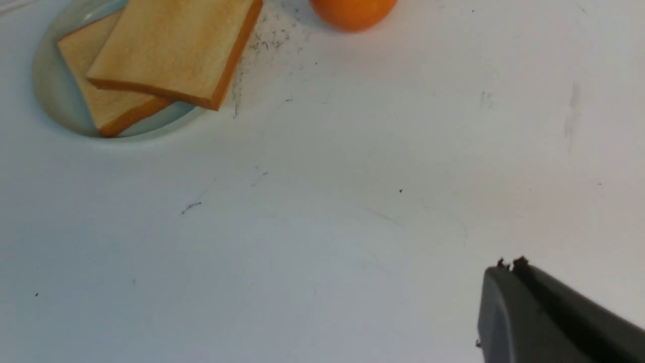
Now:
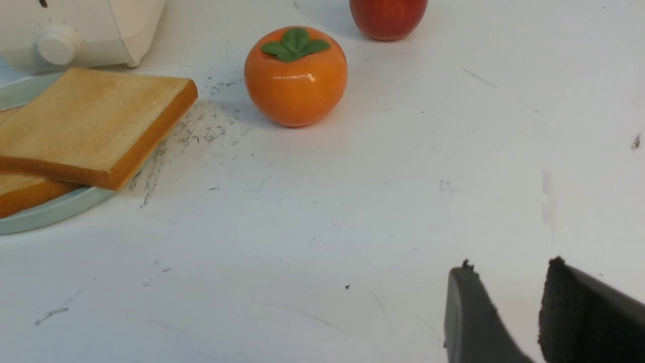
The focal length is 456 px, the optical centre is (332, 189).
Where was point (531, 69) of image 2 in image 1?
out of view
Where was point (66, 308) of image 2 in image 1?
[198, 204]
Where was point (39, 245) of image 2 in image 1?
[162, 151]
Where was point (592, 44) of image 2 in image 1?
out of view
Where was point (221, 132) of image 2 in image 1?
[286, 37]
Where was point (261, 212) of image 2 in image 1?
[329, 124]
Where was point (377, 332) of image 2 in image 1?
[422, 227]
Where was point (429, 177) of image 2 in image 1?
[472, 89]
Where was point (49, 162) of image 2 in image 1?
[158, 86]
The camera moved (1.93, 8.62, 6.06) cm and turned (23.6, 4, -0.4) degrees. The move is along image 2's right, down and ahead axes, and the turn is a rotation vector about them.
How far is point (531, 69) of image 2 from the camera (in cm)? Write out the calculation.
Match in image 1: out of view, so can't triangulate
Estimated depth ≈ 42.8 cm
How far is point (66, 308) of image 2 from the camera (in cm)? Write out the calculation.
Match in image 1: (198, 204)
Lens distortion: small
With the camera's turn undone = (198, 204) rotated by (-23.6, -4, 0.4) degrees = (145, 408)
Disparity in y = 408 − 308 = 100 px
Pixels from centre = 408 − 189 = 219 px
Depth = (focal length × move down − pixels from centre × move ahead) ÷ disparity = (456 × 8.62 − 219 × 6.06) ÷ 100 = (3930.72 − 1327.14) ÷ 100 = 2603.58 ÷ 100 = 26.0 cm
